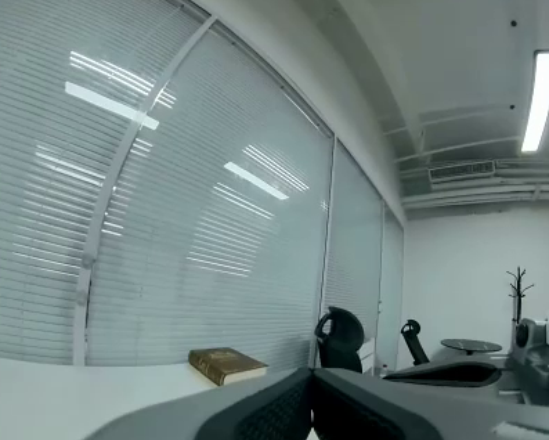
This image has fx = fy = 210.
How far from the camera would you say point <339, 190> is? Roughly 155.0 cm
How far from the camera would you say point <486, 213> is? Roughly 246.7 cm
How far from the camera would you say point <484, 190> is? Roughly 222.5 cm
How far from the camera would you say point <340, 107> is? Roughly 182.2 cm
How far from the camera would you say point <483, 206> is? Roughly 253.8 cm
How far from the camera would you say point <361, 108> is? Roughly 225.7 cm
